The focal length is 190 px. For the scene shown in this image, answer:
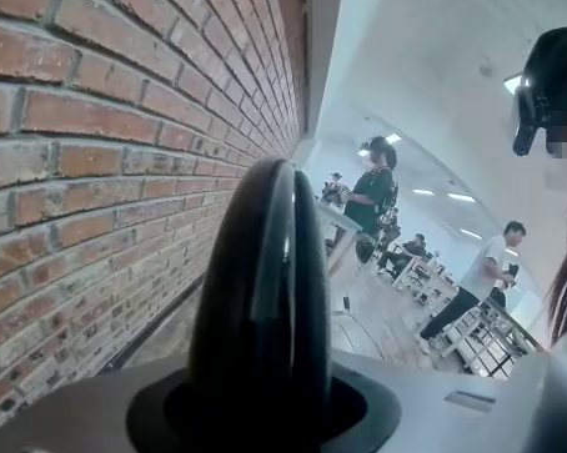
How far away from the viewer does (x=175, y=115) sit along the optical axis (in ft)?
1.068

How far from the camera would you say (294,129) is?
5.157 ft

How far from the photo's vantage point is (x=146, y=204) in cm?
36.0

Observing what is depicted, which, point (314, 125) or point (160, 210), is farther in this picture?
point (314, 125)

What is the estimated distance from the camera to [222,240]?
0.072 meters

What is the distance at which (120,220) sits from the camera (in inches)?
11.73

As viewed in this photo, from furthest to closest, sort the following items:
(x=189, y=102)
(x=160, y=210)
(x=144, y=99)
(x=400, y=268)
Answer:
(x=400, y=268)
(x=160, y=210)
(x=189, y=102)
(x=144, y=99)

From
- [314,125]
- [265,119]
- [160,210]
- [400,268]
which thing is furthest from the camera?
[400,268]

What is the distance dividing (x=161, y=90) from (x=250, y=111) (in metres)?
0.439

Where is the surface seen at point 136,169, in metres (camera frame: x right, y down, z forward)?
(-0.269, -0.117, 0.292)

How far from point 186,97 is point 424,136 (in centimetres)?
301.2

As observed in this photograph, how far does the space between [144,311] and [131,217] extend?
410 millimetres

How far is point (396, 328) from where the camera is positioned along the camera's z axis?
6.562ft

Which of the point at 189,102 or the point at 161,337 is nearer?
the point at 189,102

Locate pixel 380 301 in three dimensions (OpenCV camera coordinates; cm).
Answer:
(146.8, 107.5, 254.8)

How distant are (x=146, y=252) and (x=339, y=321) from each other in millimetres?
1616

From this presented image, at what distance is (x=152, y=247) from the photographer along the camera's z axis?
0.448m

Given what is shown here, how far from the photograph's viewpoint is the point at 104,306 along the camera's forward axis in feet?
1.014

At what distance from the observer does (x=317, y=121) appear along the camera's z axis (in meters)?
1.780

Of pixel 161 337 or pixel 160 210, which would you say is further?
pixel 161 337

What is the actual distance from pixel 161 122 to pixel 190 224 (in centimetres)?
38.9

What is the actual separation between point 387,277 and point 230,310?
181.90 inches

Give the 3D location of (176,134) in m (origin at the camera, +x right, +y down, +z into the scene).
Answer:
(-0.223, -0.207, 0.357)
